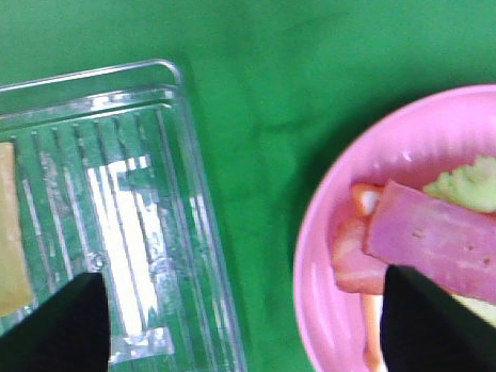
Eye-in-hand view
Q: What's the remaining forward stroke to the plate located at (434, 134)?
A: about 18.0 cm
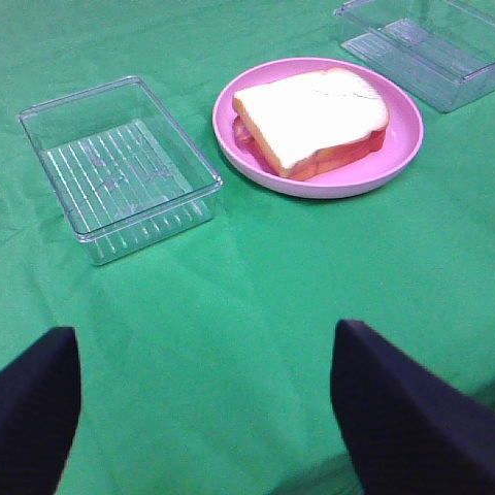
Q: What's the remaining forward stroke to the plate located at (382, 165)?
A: about 39.1 cm
